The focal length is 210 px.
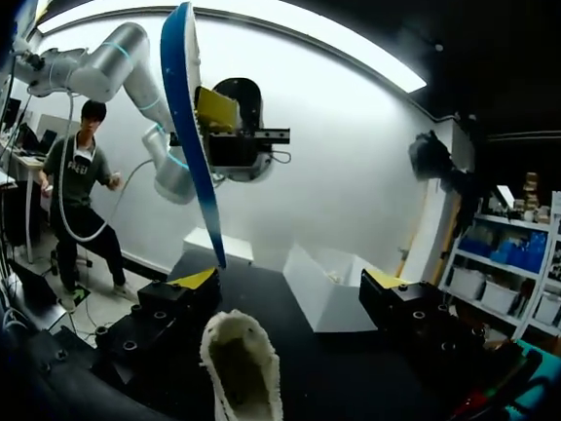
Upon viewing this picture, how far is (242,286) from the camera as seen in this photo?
1.925ft

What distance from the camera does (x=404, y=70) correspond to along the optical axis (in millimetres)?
1354

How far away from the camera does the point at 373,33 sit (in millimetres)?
1358

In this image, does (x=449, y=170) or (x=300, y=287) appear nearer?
(x=300, y=287)

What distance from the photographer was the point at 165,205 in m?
1.459

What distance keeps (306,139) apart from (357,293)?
141.5 centimetres

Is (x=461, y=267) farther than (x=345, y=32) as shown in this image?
Yes

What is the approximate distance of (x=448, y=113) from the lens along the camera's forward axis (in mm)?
1789

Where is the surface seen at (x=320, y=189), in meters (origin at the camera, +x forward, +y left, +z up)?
(1.690, -0.336, 0.174)

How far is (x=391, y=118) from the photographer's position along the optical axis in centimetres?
177.6

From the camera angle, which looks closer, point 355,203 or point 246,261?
point 246,261

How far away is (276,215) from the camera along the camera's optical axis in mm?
1642

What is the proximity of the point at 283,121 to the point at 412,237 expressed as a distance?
1389 millimetres

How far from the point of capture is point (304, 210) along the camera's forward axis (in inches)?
66.27

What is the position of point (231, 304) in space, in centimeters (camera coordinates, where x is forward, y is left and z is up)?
(46.7, 12.4, -23.5)

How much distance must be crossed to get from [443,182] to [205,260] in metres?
2.106

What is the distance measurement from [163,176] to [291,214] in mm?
1346
